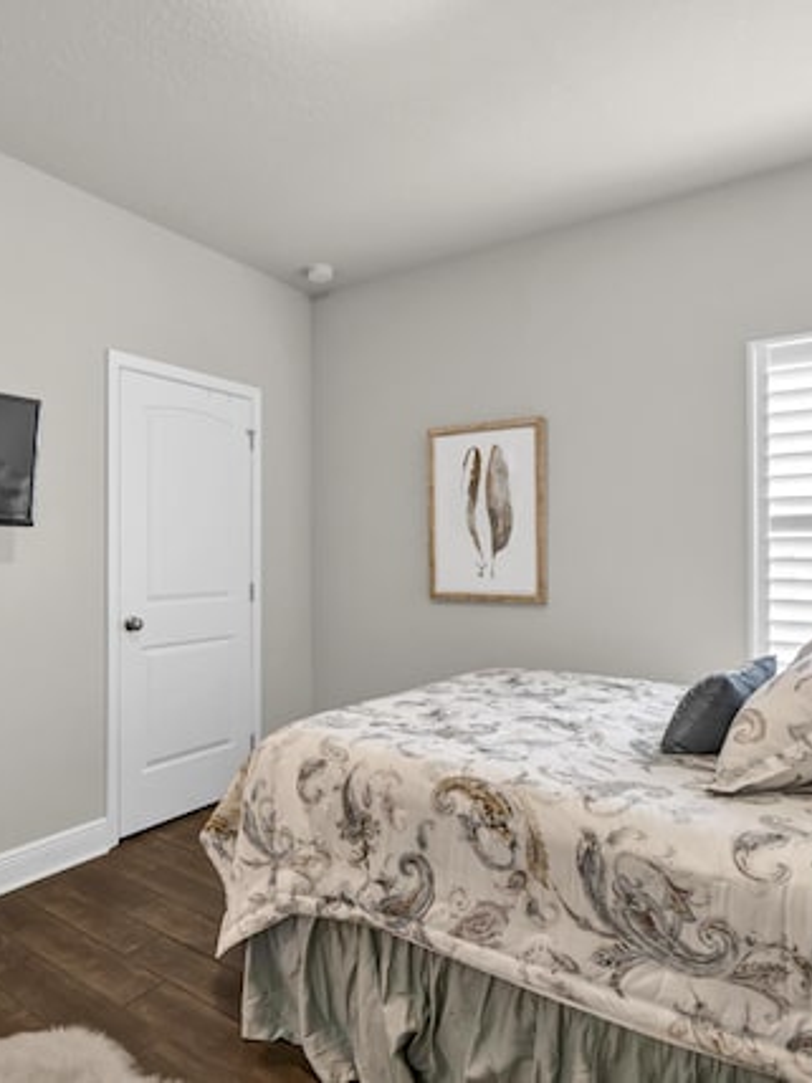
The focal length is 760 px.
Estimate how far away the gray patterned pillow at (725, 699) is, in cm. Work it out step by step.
Endpoints: (661, 750), (775, 657)
Physical size ≈ 37.0 cm
Apparent size = √((775 − 661)² + (750 − 657)²) = 147 px
Depth = focal length × physical size ÷ apparent size = 760 × 37.0 ÷ 147 = 191.3 cm
